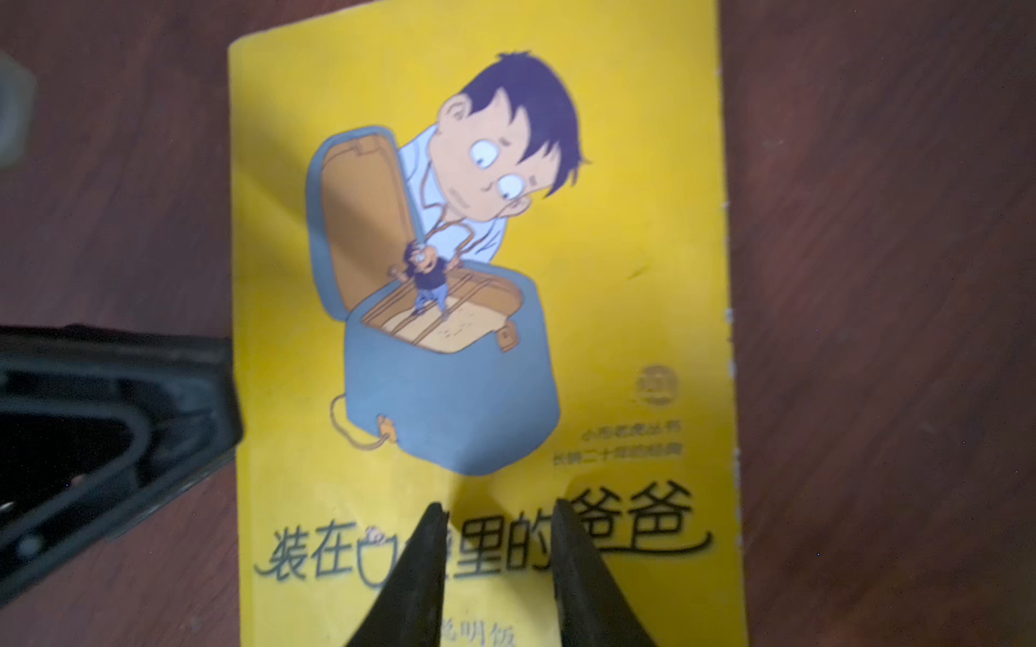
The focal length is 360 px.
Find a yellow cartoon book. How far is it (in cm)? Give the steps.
Pixel: (483, 319)
Opposite edges: (235, 330), (729, 319)
Apparent size = √((729 − 235)² + (330 − 319)²) = 494 px
Physical size ≈ 15.5 cm
Distance = focal length × physical size / apparent size = 360 × 15.5 / 494 = 11.3 cm
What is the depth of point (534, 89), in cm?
10.2
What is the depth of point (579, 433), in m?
0.097
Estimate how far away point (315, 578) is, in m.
0.115
